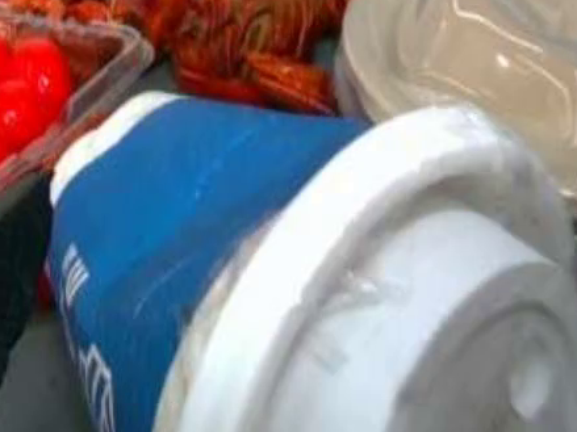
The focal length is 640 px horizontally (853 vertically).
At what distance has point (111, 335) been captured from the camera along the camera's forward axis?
120mm

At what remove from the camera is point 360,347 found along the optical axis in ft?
0.291

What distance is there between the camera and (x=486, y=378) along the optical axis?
0.098 m

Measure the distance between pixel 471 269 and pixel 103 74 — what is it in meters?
0.202

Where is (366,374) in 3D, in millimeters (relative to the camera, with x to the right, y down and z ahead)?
(10, 16, 87)

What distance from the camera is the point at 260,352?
0.088m

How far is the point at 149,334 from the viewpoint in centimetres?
11.1

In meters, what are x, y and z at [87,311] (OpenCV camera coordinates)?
(-0.041, 0.015, 0.130)

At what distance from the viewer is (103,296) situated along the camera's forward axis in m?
0.128

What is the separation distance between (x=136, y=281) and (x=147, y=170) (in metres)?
0.032

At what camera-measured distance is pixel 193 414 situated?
0.090m

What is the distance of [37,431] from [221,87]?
14.8 cm

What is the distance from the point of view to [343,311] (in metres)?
0.091

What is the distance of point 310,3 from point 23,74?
0.465 feet

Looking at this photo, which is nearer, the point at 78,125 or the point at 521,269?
the point at 521,269

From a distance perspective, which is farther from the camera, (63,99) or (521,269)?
(63,99)

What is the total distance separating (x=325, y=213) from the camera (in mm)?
93

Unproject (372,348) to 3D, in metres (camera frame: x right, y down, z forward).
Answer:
(0.011, 0.013, 0.089)

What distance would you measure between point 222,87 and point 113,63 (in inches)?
1.95

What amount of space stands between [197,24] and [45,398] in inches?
6.60

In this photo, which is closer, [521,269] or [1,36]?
[521,269]
